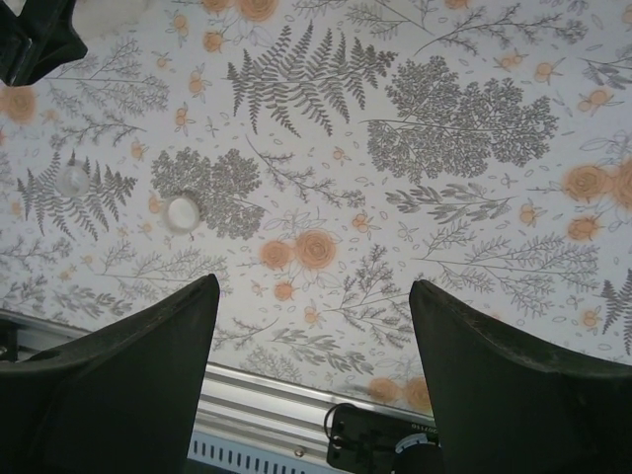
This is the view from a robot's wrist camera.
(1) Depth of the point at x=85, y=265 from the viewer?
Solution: Roughly 45 cm.
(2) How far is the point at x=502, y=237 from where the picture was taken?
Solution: Roughly 34 cm.
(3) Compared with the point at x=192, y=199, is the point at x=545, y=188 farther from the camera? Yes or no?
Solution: No.
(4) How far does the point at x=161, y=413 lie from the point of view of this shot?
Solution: Roughly 10 cm.
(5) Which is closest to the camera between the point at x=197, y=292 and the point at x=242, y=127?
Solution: The point at x=197, y=292.
